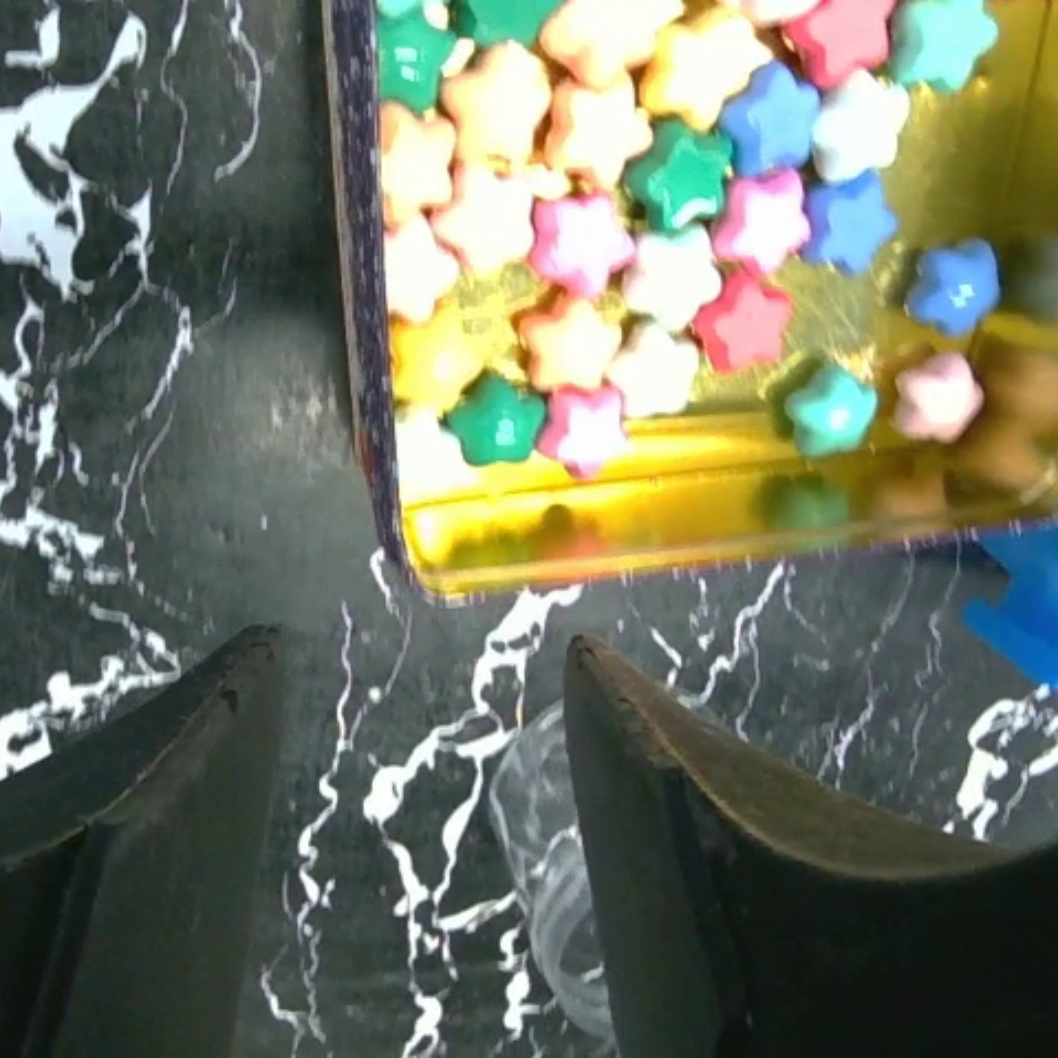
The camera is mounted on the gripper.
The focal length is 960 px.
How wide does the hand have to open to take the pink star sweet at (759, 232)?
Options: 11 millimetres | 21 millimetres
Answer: 21 millimetres
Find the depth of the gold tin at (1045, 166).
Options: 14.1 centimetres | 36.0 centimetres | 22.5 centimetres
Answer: 22.5 centimetres
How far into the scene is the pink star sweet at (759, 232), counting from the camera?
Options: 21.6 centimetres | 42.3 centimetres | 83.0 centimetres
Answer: 21.6 centimetres
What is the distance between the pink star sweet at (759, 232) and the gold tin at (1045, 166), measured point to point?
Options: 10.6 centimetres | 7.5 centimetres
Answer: 7.5 centimetres
